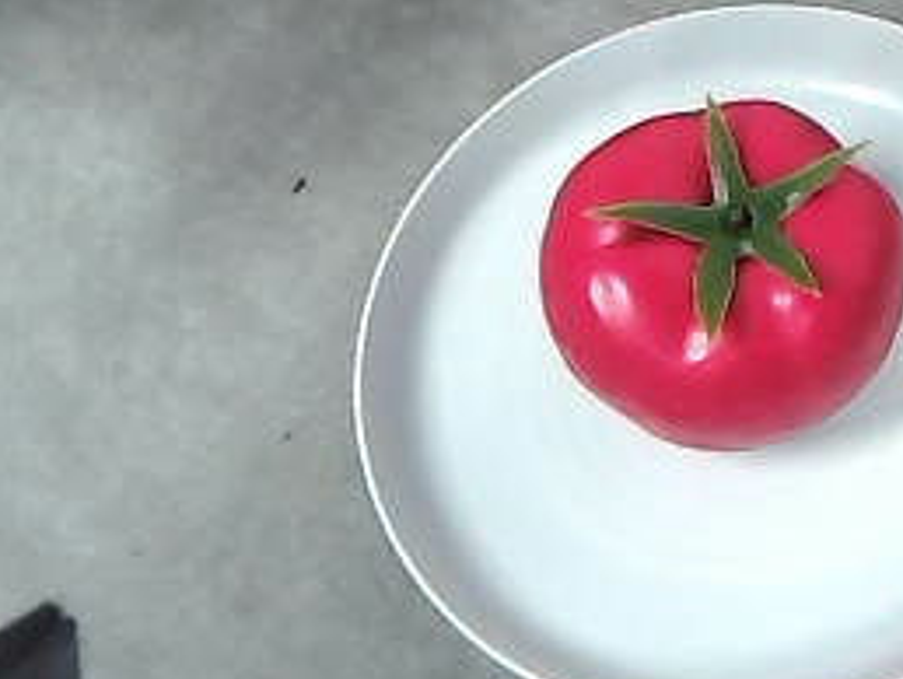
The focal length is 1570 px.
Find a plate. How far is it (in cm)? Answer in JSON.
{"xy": [663, 582], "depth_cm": 37.0}
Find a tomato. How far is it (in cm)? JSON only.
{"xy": [722, 309], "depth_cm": 33.0}
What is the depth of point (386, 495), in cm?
38.8
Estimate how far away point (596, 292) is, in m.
0.341
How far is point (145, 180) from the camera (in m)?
0.474
